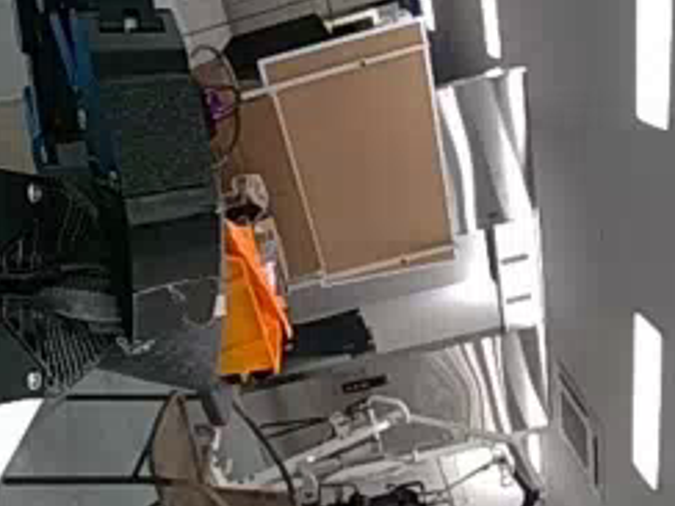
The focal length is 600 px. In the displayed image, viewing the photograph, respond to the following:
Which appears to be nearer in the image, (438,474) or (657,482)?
(657,482)

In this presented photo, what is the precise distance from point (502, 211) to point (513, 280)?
598 millimetres

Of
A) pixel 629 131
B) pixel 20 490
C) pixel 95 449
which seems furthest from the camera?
pixel 629 131

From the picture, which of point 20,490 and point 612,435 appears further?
point 612,435

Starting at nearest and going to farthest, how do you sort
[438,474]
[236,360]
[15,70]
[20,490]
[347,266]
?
[236,360], [20,490], [15,70], [347,266], [438,474]

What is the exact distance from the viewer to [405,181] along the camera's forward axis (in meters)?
3.625

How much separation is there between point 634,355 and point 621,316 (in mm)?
247

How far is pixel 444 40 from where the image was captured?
5353 millimetres

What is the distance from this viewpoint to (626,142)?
3.330 m

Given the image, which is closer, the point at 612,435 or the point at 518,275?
the point at 612,435

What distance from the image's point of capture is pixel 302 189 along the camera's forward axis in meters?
3.577

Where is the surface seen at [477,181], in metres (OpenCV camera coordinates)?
(1.020, -0.528, 4.552)

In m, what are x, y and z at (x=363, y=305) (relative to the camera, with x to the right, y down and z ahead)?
(0.208, 0.443, 5.047)

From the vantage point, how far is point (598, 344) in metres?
4.196

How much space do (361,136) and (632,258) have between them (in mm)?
1706

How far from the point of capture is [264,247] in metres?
1.745

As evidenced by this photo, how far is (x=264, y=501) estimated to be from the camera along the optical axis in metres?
2.009

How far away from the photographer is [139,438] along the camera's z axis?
2.599 m

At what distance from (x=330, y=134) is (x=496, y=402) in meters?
3.068

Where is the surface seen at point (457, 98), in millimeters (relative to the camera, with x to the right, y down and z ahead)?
(826, -1076, 4302)

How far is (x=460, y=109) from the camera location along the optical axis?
433.1cm

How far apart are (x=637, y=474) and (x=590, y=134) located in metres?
2.276

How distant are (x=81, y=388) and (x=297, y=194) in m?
1.755
